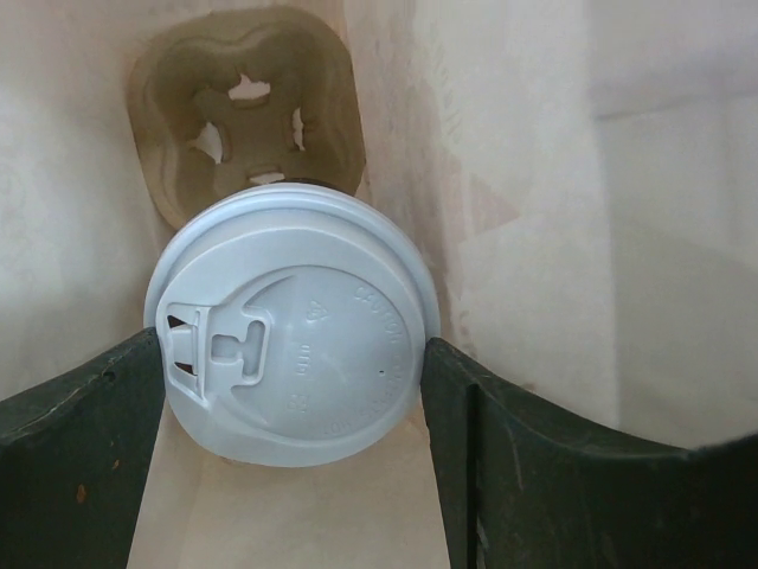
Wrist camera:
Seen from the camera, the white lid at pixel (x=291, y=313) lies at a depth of 135 mm.
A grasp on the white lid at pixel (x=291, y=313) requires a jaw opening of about 77 mm.
